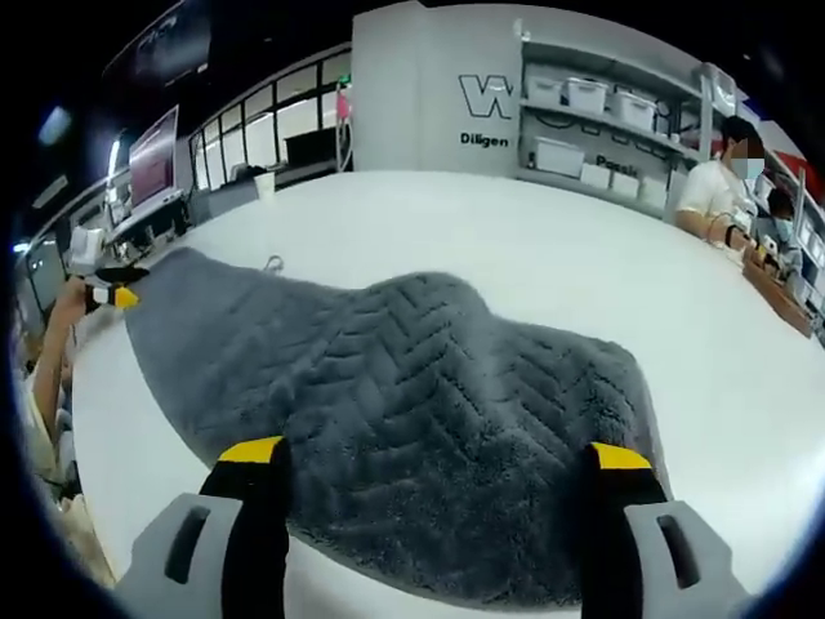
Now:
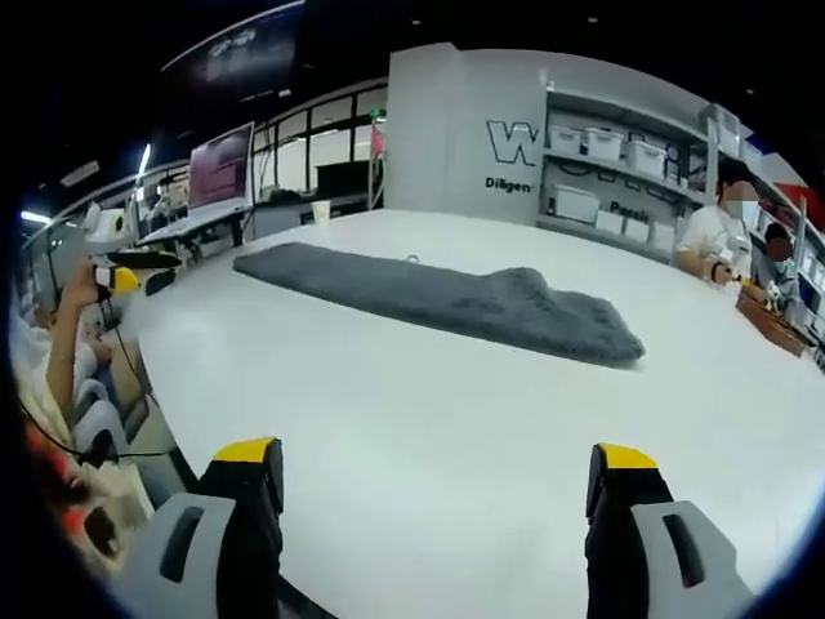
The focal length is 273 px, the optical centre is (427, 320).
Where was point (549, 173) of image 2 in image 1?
[528, 125]
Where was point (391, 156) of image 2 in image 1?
[358, 120]
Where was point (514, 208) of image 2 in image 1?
[492, 162]
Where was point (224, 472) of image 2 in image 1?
on the gripper
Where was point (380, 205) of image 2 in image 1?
[350, 169]
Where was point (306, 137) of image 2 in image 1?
[273, 111]
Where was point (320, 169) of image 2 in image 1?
[288, 141]
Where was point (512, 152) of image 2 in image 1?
[487, 106]
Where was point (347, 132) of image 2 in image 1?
[313, 101]
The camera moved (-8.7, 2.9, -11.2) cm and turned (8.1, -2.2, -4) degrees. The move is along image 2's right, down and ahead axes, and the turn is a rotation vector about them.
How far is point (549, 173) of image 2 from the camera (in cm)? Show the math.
Same point in image 1: (528, 125)
Lens distortion: too large to triangulate
Estimated depth ≈ 217.1 cm
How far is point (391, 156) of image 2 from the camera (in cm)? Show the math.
Same point in image 1: (358, 120)
Lens distortion: too large to triangulate
Estimated depth ≈ 260.6 cm
